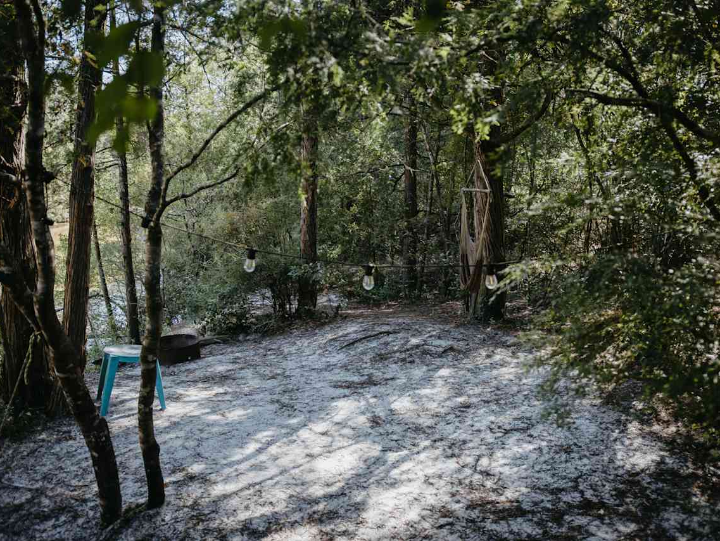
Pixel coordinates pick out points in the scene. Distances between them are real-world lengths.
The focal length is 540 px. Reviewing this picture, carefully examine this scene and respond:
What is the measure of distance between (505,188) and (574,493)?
17.9 feet

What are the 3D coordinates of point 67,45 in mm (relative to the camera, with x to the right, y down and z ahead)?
(-1357, -1040, 2482)

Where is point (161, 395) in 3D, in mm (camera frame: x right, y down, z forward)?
(-1454, 912, 3914)

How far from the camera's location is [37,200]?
78.9 inches

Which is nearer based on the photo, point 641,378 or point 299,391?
point 641,378

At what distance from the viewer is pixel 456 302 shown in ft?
25.0

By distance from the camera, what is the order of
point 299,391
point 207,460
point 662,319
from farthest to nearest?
point 299,391 → point 207,460 → point 662,319

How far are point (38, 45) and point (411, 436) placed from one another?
2.76 meters

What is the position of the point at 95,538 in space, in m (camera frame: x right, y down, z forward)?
(-1.15, 1.16, 2.32)

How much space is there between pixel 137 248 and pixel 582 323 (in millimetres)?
10762

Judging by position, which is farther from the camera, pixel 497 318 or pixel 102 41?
pixel 497 318

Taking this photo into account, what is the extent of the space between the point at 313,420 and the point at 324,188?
5.28 m

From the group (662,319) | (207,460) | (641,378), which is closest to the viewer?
(662,319)

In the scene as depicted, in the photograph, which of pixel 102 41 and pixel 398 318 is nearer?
pixel 102 41

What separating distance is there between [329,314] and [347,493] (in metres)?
4.81

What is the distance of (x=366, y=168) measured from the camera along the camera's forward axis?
874 cm

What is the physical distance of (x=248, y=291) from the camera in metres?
7.16

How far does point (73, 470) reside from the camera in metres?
2.97

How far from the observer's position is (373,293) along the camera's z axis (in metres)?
8.53

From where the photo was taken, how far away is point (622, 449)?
2928 mm

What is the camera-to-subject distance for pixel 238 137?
10243 millimetres

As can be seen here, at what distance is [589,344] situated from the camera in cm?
223

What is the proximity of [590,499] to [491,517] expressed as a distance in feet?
1.62
